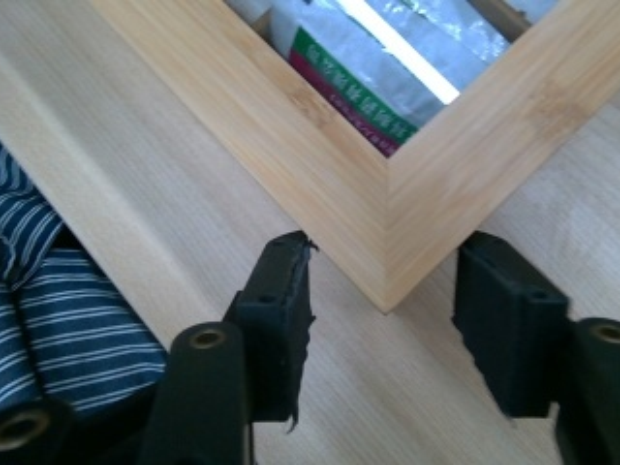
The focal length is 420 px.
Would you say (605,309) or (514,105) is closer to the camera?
(514,105)

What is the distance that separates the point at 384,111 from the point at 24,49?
0.209 metres

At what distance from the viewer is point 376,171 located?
0.094 meters

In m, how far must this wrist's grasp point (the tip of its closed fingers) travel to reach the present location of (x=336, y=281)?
0.070

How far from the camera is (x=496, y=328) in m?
0.075

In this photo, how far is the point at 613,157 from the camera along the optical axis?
168mm

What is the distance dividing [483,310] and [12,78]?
247 millimetres

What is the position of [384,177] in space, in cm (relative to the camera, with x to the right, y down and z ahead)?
(1.7, -1.2, 9.4)

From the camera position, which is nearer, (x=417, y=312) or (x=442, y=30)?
(x=442, y=30)

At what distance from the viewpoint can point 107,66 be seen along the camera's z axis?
0.702 feet

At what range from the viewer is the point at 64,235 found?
233 mm

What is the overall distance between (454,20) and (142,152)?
149 millimetres

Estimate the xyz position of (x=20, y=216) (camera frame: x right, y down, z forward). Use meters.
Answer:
(-0.153, -0.009, 0.238)

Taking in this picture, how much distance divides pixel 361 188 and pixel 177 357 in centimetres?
5.1

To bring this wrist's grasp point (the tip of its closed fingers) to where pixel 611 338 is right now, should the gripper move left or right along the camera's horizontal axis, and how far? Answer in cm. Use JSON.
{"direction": "right", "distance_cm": 2.9}

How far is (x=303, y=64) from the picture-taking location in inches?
4.47

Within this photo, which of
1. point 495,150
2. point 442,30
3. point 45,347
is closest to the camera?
point 495,150

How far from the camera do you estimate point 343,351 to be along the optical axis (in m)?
0.173

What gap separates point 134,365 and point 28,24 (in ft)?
0.588

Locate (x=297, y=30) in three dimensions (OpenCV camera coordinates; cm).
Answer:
(-0.3, -5.3, 11.0)

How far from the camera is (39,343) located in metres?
0.202

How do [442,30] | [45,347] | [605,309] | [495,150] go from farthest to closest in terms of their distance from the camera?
[45,347] → [605,309] → [442,30] → [495,150]

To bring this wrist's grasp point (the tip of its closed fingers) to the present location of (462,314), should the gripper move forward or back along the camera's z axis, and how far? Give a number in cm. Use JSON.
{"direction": "back", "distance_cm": 2.1}

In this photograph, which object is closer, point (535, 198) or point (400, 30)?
point (400, 30)

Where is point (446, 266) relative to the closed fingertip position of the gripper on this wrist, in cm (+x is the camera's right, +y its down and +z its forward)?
(3.9, 0.8, 6.2)

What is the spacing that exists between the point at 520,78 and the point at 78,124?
0.652 ft

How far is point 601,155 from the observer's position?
0.553ft
